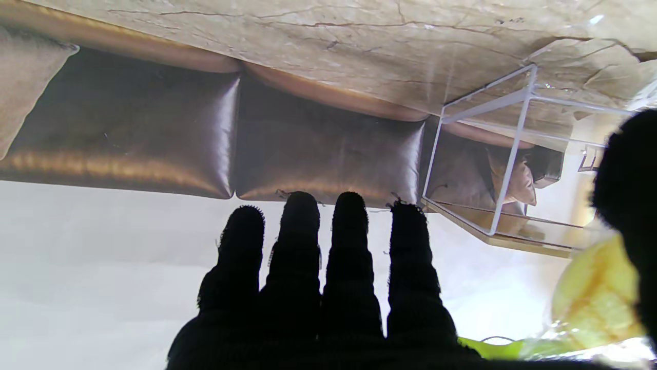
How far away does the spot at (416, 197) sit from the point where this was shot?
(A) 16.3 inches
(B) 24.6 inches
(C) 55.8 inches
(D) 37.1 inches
B
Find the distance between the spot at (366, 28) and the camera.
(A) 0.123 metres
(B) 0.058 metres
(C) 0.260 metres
C
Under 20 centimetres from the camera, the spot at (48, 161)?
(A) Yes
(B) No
B
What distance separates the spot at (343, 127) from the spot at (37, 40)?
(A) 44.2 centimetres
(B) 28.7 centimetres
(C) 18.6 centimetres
A
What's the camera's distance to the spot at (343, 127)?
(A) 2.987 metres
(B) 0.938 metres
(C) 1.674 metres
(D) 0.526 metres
D
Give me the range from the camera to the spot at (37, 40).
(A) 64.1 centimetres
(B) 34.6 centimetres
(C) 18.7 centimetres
B
